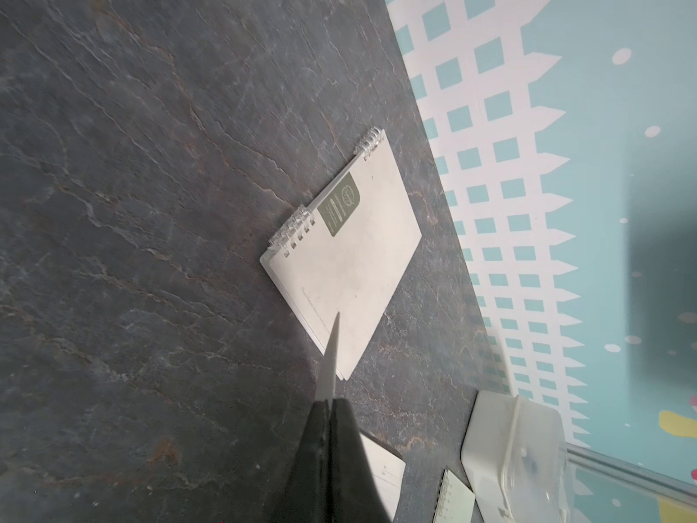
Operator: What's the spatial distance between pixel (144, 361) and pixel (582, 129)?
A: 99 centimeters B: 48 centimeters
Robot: B: 48 centimeters
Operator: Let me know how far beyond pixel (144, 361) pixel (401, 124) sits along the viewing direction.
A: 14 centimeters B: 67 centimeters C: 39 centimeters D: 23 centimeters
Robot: D: 23 centimeters
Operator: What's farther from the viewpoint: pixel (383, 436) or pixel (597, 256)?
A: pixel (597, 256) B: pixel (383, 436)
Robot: A: pixel (597, 256)
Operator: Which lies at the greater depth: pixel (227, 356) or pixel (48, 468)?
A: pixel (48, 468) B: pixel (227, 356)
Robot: B: pixel (227, 356)
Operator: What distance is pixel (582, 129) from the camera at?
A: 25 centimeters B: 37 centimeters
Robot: B: 37 centimeters
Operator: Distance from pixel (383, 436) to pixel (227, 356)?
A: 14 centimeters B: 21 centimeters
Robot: B: 21 centimeters
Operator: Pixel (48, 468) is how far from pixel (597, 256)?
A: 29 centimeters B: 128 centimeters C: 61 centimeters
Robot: C: 61 centimeters
